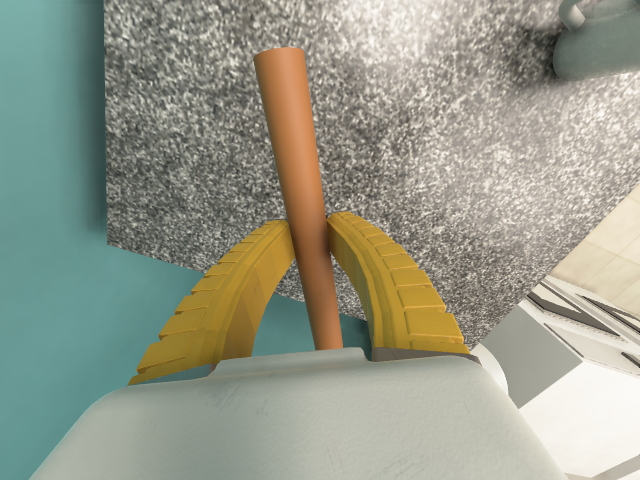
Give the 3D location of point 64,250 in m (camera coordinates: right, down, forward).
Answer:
(-0.348, 0.014, 0.308)

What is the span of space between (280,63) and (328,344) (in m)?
0.19

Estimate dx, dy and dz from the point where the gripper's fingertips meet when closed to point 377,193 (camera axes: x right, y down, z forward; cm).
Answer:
(8.5, -6.0, 14.1)

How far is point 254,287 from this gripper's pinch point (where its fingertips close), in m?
0.07

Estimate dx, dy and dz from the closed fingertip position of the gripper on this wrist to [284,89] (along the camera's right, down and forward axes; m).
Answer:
(-0.010, -0.069, -0.059)

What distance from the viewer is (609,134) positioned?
0.28m

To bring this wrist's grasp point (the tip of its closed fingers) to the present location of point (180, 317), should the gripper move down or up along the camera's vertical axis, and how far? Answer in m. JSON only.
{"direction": "down", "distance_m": 0.032}

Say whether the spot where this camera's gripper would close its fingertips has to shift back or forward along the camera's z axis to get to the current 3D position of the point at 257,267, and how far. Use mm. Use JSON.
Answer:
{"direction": "back", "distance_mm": 54}

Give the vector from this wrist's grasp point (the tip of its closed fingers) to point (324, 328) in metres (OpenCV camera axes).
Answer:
(0.010, 0.075, 0.012)

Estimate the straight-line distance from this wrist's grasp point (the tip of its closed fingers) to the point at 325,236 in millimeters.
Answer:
20

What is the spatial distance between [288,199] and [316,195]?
0.02m

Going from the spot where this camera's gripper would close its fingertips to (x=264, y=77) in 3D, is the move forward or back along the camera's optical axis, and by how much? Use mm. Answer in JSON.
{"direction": "back", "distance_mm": 59}

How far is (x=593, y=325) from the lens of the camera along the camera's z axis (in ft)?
2.72

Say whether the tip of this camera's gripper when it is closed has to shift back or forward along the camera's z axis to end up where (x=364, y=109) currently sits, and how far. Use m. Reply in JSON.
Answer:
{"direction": "forward", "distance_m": 0.097}

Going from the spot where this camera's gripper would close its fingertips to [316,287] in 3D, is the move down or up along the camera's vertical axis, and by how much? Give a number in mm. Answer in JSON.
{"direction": "down", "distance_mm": 38}

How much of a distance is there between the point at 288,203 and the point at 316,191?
0.73 inches

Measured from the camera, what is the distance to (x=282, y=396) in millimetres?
42

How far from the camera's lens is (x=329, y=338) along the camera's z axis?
7.34 inches

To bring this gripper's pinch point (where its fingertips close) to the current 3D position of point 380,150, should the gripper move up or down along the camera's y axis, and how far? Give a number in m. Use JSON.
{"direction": "up", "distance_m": 0.109}

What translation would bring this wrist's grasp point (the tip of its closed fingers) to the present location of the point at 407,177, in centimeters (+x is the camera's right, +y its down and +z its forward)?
(12.3, -7.9, 13.2)
